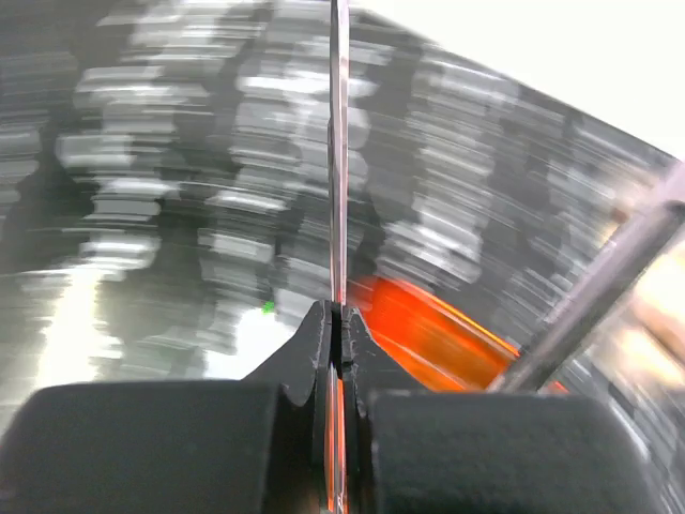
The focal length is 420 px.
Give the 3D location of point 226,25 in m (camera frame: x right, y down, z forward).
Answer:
(-0.089, -0.178, 0.312)

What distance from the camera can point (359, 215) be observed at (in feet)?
1.18

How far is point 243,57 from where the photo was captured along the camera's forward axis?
0.32 meters

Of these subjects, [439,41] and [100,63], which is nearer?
[100,63]

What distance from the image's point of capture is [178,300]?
313 mm

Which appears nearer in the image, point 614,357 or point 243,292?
point 243,292

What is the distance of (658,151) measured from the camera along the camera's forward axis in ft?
1.60

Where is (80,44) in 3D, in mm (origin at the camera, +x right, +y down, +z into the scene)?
(-179, -147, 281)

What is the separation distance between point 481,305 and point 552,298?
0.09 meters

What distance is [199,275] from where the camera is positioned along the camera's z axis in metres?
0.32

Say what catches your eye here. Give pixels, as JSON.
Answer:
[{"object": "thin pale metal utensil", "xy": [339, 130]}]

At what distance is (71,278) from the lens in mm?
288

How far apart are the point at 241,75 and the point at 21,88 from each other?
0.14 meters

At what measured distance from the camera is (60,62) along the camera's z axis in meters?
0.28

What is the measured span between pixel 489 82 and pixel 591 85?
12.9cm

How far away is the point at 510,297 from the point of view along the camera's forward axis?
1.390 feet

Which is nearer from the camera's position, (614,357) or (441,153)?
(441,153)

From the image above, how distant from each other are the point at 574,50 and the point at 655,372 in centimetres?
39.0
